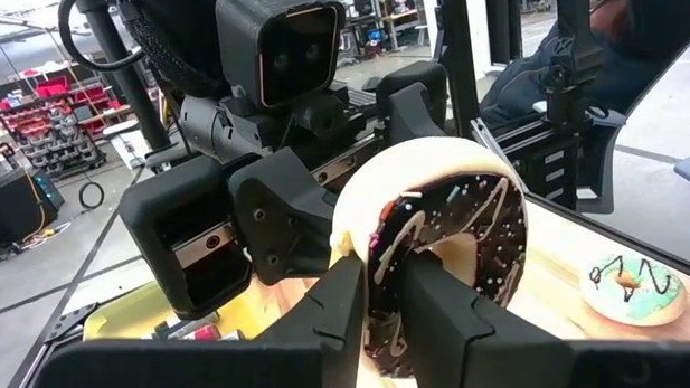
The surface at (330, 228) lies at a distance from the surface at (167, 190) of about 59 mm.
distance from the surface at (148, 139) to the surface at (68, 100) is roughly 4838 mm
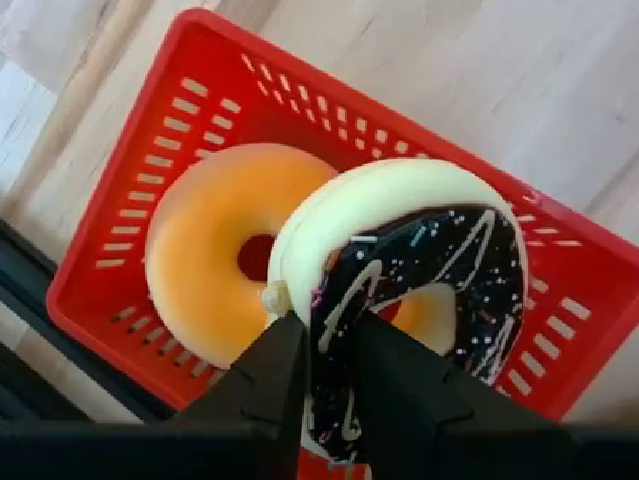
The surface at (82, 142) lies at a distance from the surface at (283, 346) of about 171 mm.
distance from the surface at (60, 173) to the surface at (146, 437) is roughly 210 mm
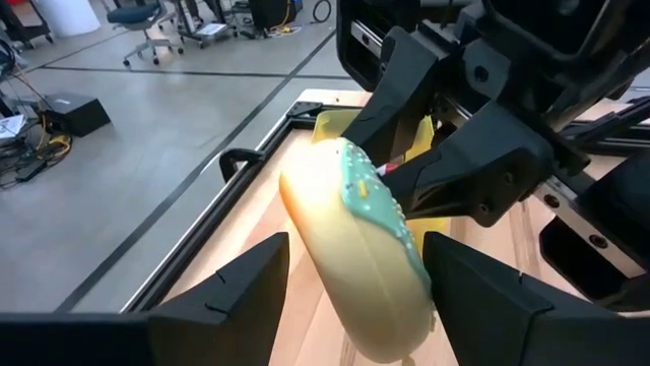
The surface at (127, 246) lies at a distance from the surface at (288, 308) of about 1637 mm.
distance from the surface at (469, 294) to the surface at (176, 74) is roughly 3912 mm
